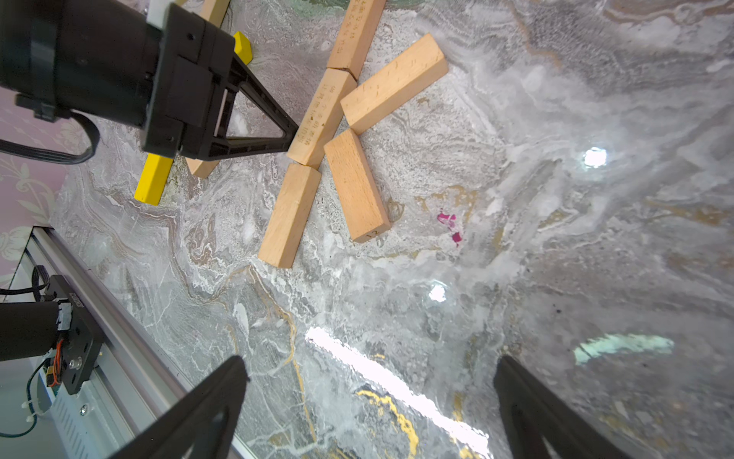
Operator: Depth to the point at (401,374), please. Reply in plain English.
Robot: It's roughly 153 mm from the lens.
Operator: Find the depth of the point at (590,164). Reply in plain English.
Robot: Somewhere near 132 mm.
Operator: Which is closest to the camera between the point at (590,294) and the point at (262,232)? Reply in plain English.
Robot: The closer one is the point at (590,294).
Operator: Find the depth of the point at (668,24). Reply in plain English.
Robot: 128 mm, roughly.
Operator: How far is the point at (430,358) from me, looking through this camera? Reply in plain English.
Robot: It's roughly 148 mm from the lens.
